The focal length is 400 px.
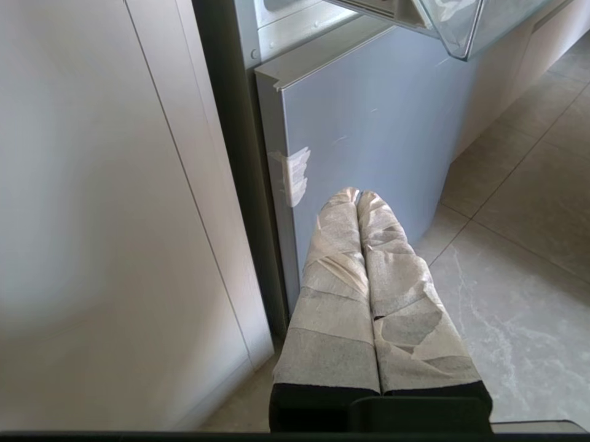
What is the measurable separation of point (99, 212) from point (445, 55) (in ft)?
2.115

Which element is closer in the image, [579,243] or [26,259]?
[26,259]

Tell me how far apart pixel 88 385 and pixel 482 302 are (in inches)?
40.12

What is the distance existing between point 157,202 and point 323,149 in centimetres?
24.0

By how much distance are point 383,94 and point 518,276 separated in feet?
2.891

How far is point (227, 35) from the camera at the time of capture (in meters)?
0.471

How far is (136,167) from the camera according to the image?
0.475m

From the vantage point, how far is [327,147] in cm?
59.6

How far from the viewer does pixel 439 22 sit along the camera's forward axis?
14.55 inches

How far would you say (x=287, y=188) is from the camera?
582mm

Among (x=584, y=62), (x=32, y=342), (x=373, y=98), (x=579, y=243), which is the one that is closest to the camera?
(x=32, y=342)

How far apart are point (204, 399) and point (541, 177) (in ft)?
4.639

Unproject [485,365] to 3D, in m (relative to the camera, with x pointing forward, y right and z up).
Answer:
(1.037, 0.506, -0.384)

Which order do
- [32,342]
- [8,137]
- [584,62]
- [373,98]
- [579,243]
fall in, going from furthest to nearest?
1. [584,62]
2. [579,243]
3. [373,98]
4. [32,342]
5. [8,137]

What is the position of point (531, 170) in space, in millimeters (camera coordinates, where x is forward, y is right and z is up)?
(1525, 923, 197)

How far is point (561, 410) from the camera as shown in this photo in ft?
3.116

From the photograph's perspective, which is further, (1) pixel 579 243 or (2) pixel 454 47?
(1) pixel 579 243

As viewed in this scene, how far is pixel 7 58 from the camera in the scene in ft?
1.095

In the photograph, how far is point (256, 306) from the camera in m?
0.879

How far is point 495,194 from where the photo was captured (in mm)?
1451

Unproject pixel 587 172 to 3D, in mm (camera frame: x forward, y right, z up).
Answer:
(1508, 1145, 189)

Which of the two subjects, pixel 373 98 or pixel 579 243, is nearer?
pixel 373 98

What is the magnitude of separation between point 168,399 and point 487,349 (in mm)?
815
